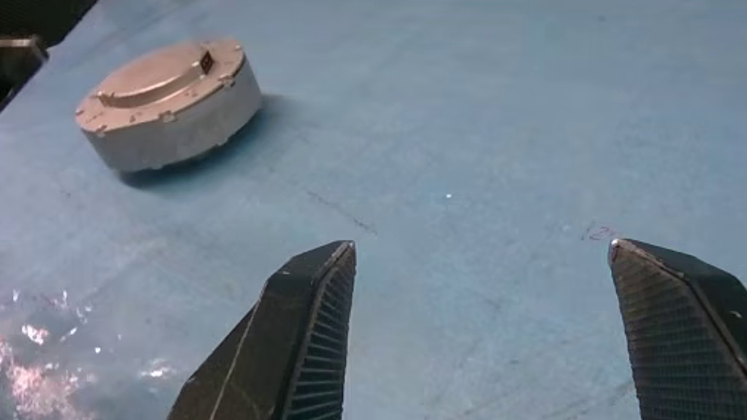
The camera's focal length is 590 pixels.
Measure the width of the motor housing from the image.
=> 9.2 cm
